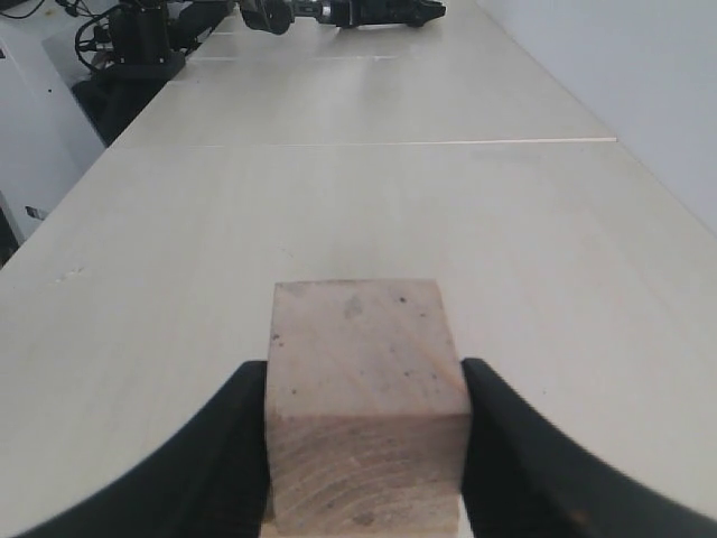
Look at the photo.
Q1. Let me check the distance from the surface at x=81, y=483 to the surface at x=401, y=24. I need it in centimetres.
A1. ~124.3 cm.

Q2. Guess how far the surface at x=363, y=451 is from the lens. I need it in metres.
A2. ~0.094 m.

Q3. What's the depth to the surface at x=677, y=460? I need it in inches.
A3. ~13.8 in.

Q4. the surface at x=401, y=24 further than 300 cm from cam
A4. No.

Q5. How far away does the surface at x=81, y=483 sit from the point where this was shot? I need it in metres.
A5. ~0.349 m.

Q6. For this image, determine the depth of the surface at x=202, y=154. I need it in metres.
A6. ~0.756 m.

